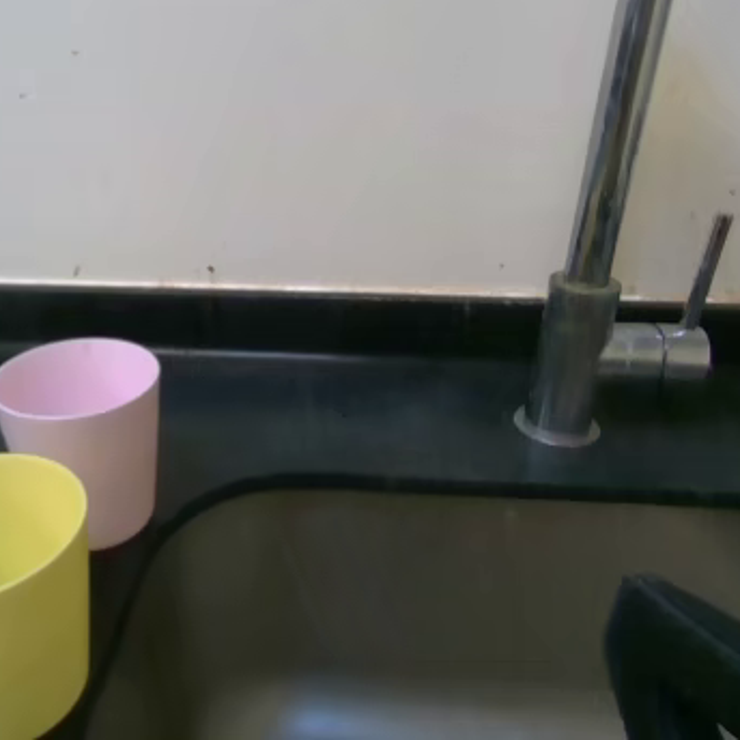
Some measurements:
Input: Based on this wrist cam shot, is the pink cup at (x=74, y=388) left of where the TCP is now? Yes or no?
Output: yes
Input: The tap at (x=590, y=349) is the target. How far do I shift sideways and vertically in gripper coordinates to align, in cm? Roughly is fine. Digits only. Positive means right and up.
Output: 17, -10
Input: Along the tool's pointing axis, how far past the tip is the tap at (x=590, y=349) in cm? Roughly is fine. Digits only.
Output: 27
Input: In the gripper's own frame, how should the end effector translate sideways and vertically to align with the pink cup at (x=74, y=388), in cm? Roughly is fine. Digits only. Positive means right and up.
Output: -10, -10
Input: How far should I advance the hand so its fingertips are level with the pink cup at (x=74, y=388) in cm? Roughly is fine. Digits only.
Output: 22
